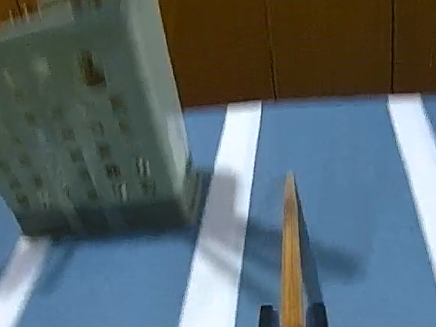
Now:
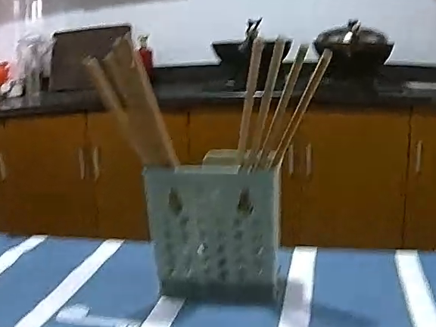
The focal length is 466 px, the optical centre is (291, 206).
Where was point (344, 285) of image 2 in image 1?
[307, 176]
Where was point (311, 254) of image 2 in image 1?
[253, 116]
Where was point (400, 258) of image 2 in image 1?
[396, 110]
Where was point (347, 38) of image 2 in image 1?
out of view
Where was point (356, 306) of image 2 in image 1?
[326, 218]
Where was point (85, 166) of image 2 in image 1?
hidden
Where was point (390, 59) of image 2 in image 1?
out of view
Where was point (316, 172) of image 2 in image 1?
out of view
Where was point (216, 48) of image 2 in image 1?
out of view
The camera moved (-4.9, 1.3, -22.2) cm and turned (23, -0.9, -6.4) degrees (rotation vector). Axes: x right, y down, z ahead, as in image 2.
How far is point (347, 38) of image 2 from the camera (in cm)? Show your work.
Match in image 1: out of view, so can't triangulate
Estimated depth ≈ 168.0 cm
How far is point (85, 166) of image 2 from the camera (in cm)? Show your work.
Match in image 1: hidden, so can't triangulate
Estimated depth ≈ 159.7 cm
